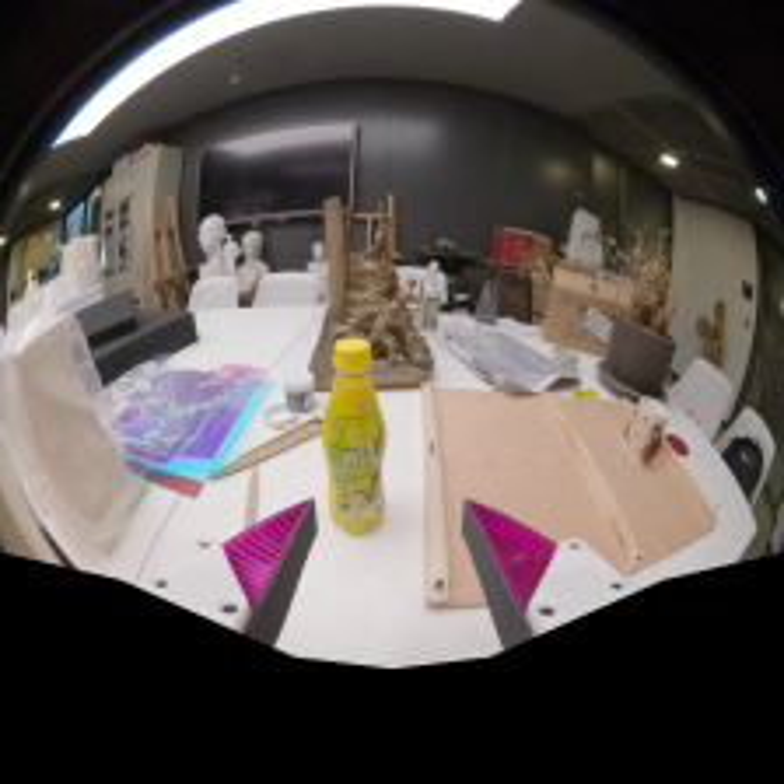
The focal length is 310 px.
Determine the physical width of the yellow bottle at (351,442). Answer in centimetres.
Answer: 5.3
